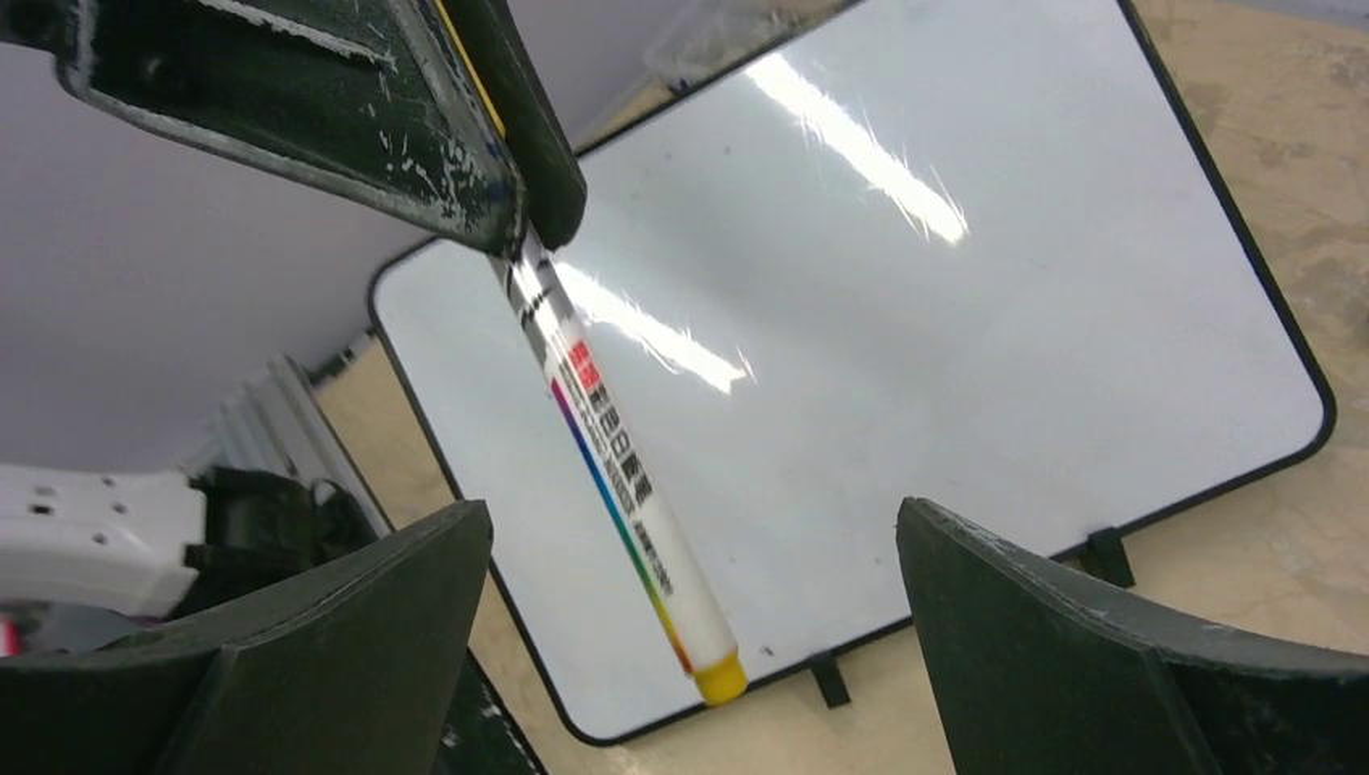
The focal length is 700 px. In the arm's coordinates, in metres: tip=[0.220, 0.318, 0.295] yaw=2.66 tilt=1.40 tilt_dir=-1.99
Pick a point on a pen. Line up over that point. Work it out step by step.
Pen: at (622, 485)
Where the gripper would land: (688, 521)
Error right in the image ≈ -0.001 m
Error up in the image ≈ -0.005 m, after correcting for the viewing angle (in raw pixels, the point is above the landing spot)
Image right, in the arm's axes = (cos(yaw), sin(yaw)) = (cos(2.66), sin(2.66)) = (-0.886, 0.463)
Image up, in the arm's axes = (-sin(yaw), cos(yaw)) = (-0.463, -0.886)
Move = error right × image right + error up × image up = -0.001 × (-0.886, 0.463) + (-0.005) × (-0.463, -0.886) = (0.003, 0.004) m
Target = tip + move = (0.220, 0.318) + (0.003, 0.004) = (0.223, 0.322) m
Distance to move = √(0.003² + 0.004²) = 0.005 m
Already lined up (within 0.02 m)? 0.005 < 0.02, so yes
